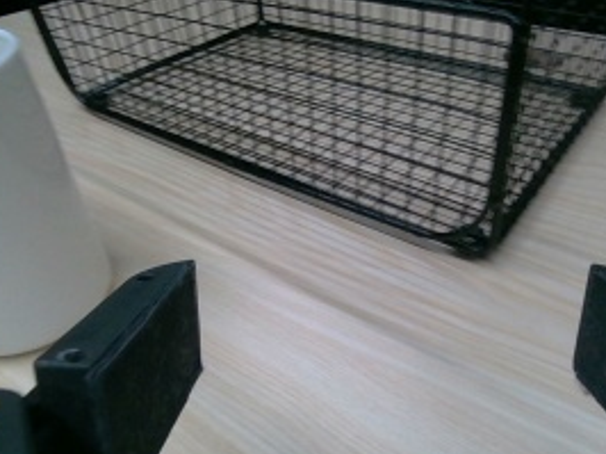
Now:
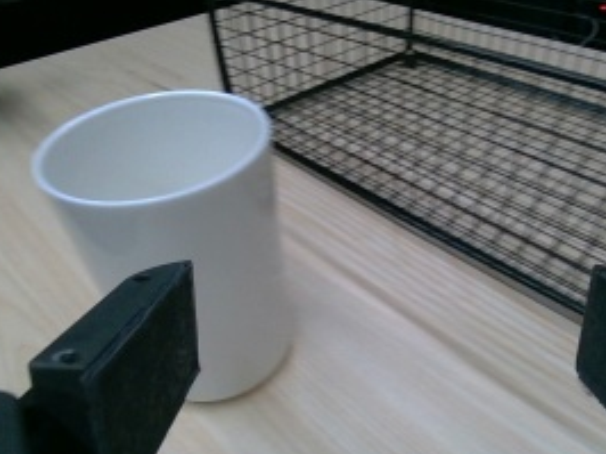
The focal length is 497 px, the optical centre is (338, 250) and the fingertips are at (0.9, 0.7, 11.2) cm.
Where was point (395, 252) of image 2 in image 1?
[227, 197]
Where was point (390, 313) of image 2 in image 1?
[217, 251]
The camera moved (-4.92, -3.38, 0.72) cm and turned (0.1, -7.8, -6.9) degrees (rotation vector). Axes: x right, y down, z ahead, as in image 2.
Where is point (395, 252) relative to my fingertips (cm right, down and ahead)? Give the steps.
Match in image 1: (227, 197)
Lens distortion: small
Without the rotation = (227, 197) rotated by (-0.1, 7.8, 6.9) degrees = (303, 190)
Shift in x = 303 - 395 = -92 px
Pixels from centre = 303 - 338 = -35 px
Depth = (focal length * move right - pixels from centre * move ahead) / shift = (497 * (-4.92) - (-35) * 0.72) / (-92) = (-2445.24 - (-25.2)) / (-92) = -2420.04 / (-92) = 26.3 cm
Right of the camera = (x - centre x) * depth / focal length = (395 - 338) * 26.3 / 497 = 3.0 cm
Down from the camera = (y - centre y) * depth / focal length = (252 - 250) * 26.3 / 497 = 0.1 cm
Offset = (right, down, depth) - fingertips = (3.0, 0.1, 26.3) - (0.9, 0.7, 11.2) = (2.1, -0.6, 15.1) cm
If I closed now, would that point be between the fingertips? no
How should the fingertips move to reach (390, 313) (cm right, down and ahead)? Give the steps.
Match in image 1: (217, 251)
Lens distortion: small
Without the rotation = (217, 251) rotated by (-0.1, 7.8, 6.9) degrees = (287, 242)
Shift in x = 287 - 390 = -103 px
Pixels from centre = 287 - 338 = -51 px
Depth = (focal length * move right - pixels from centre * move ahead) / shift = (497 * (-4.92) - (-51) * 0.72) / (-103) = (-2445.24 - (-36.72)) / (-103) = -2408.52 / (-103) = 23.4 cm
Right of the camera = (x - centre x) * depth / focal length = (390 - 338) * 23.4 / 497 = 2.4 cm
Down from the camera = (y - centre y) * depth / focal length = (313 - 250) * 23.4 / 497 = 3.0 cm
Offset = (right, down, depth) - fingertips = (2.4, 3.0, 23.4) - (0.9, 0.7, 11.2) = (1.5, 2.3, 12.2) cm
If I closed now, would that point be between the fingertips? no
